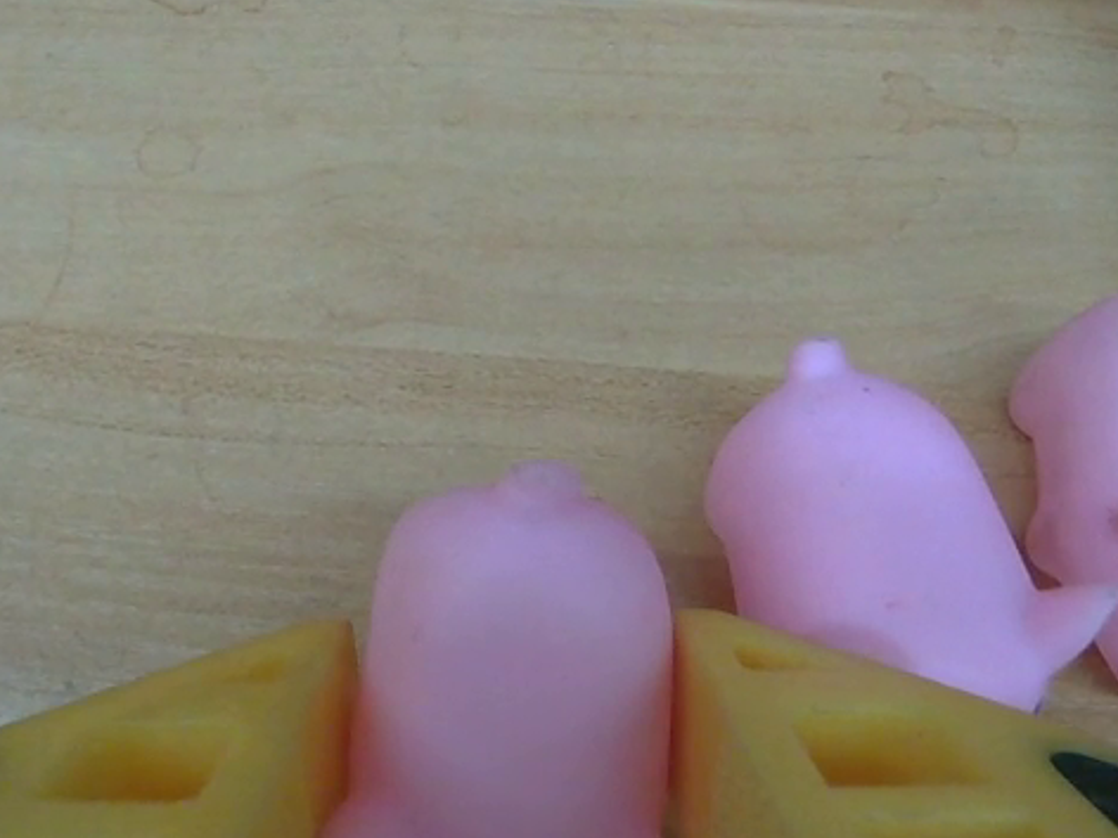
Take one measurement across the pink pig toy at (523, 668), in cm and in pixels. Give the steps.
Actual size ≈ 2.7 cm
Endpoints: (365, 668), (671, 668)
Size in pixels = 671 - 365 = 306 px
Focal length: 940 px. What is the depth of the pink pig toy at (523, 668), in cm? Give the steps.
Distance = focal length * actual size / size in pixels = 940 * 2.7 / 306 = 8.3 cm
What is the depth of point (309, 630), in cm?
8.4
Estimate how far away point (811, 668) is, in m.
0.075
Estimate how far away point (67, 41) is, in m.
0.153
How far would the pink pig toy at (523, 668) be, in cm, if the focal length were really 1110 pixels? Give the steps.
Distance = focal length * actual size / size in pixels = 1110 * 2.7 / 306 = 9.8 cm
